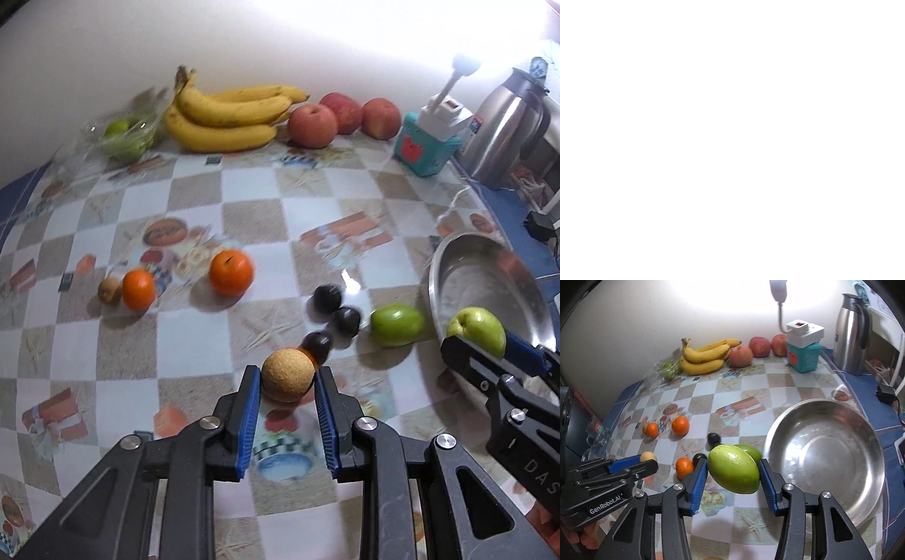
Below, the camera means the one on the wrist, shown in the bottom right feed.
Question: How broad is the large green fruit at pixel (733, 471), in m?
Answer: 0.042 m

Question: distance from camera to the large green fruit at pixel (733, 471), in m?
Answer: 0.099 m

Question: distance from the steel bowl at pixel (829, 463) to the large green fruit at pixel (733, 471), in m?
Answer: 0.177 m

